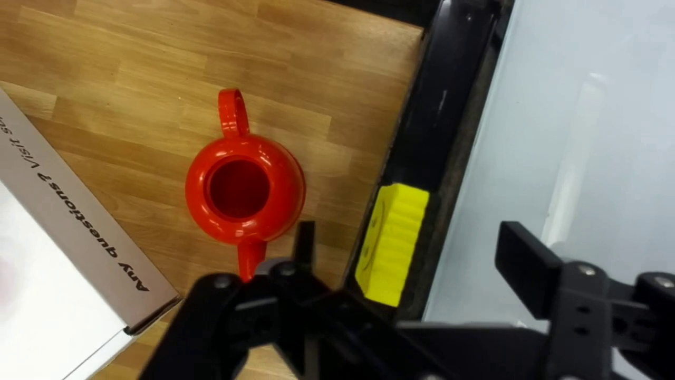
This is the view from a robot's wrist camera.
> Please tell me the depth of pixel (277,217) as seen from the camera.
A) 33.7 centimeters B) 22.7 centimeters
A) 33.7 centimeters
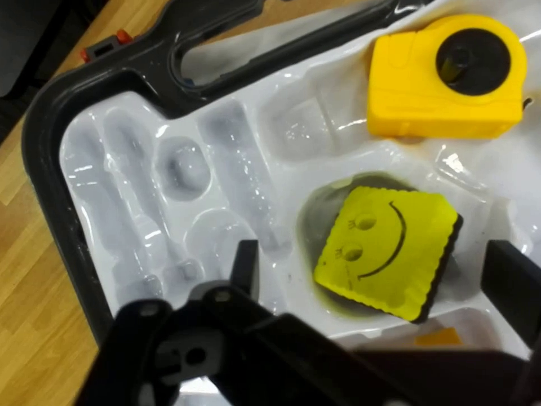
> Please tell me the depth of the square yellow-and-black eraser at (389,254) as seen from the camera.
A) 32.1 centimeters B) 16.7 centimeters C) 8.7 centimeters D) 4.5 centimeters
B) 16.7 centimeters
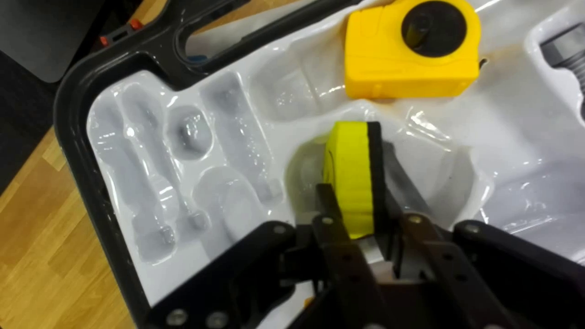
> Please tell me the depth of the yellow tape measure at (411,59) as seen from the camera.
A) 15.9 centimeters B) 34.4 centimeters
A) 15.9 centimeters
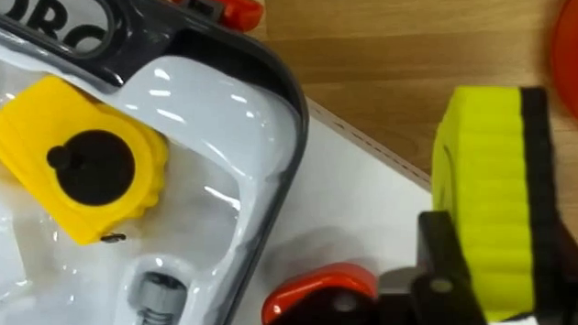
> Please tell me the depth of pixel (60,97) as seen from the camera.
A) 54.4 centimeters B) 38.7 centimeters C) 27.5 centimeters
C) 27.5 centimeters
